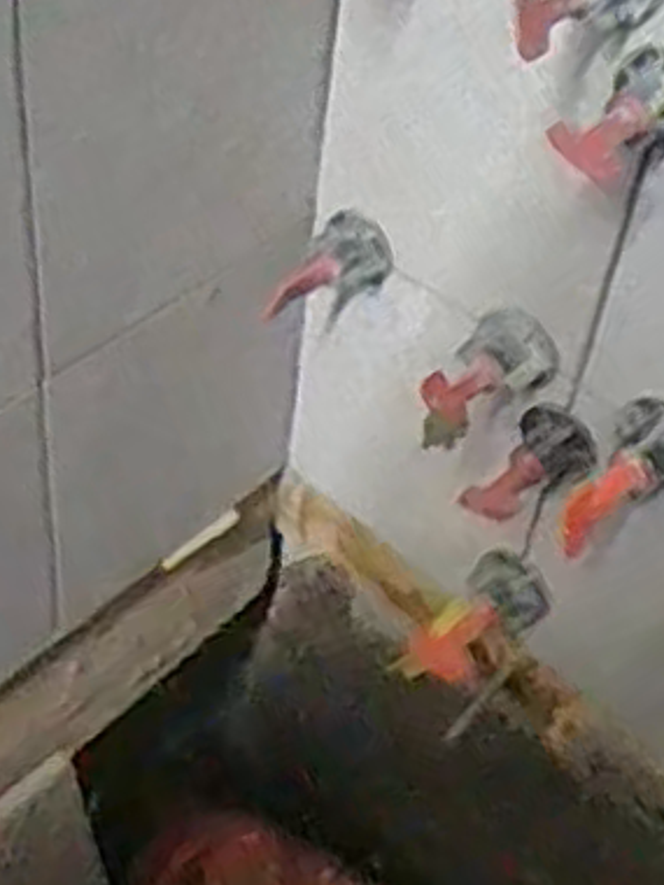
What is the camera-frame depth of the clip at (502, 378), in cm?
46.2
